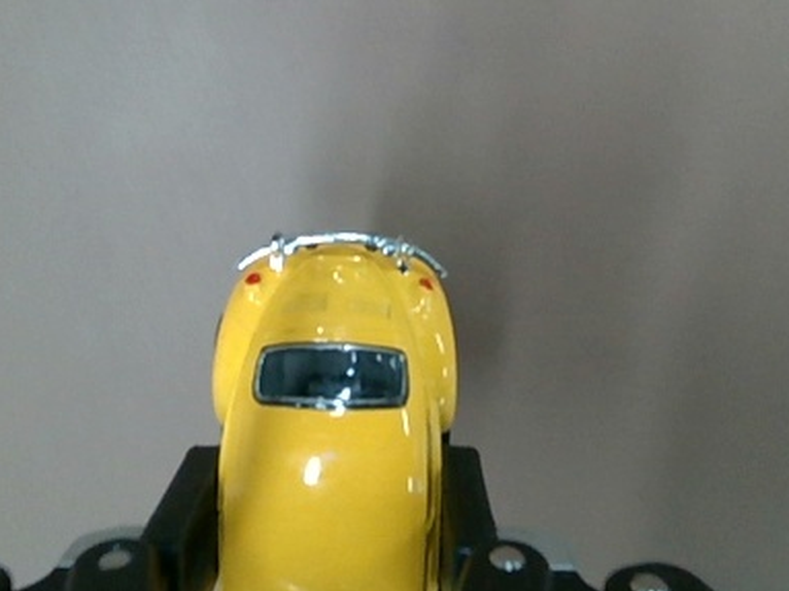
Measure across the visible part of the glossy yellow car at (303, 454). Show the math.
Physical size ≈ 3.8 cm
Endpoints: (222, 453), (440, 456)
Apparent size = √((440 − 222)² + (456 − 453)²) = 218 px
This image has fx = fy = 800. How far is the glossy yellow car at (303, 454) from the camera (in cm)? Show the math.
Depth = focal length × physical size / apparent size = 800 × 3.8 / 218 = 13.9 cm
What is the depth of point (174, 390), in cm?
31.6
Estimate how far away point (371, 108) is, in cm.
31.2
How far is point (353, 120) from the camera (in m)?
0.31
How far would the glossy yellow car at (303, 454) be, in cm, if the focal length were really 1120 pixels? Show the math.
Depth = focal length × physical size / apparent size = 1120 × 3.8 / 218 = 19.5 cm
